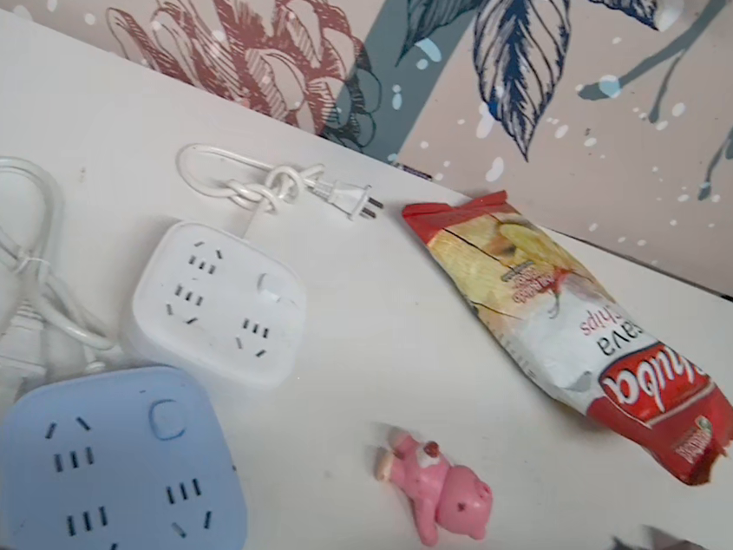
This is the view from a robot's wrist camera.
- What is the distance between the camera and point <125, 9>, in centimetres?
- Looking through the camera, point <125, 9> is about 47.1 centimetres away.
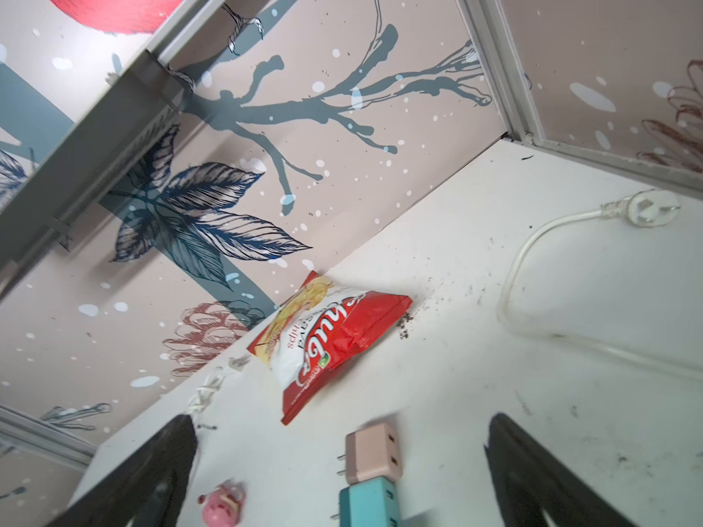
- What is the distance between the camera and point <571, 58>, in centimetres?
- Looking through the camera, point <571, 58> is about 37.0 centimetres away.
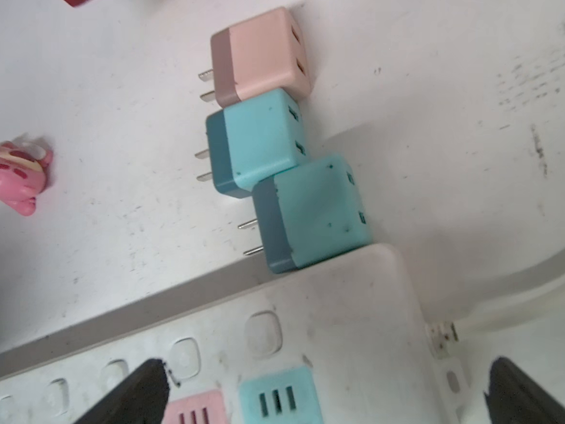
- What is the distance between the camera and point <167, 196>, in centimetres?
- Looking through the camera, point <167, 196> is about 21.5 centimetres away.
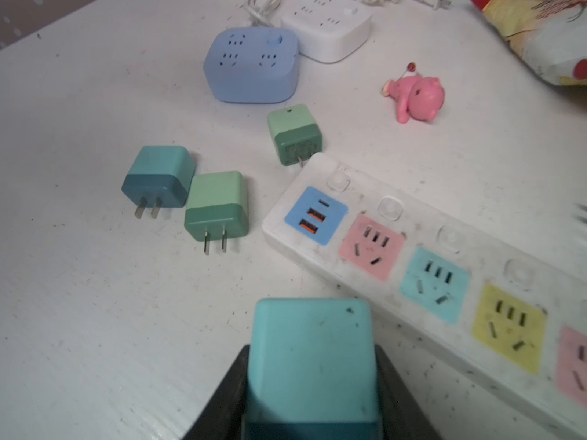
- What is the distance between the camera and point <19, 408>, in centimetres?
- Looking through the camera, point <19, 408> is about 16.3 centimetres away.
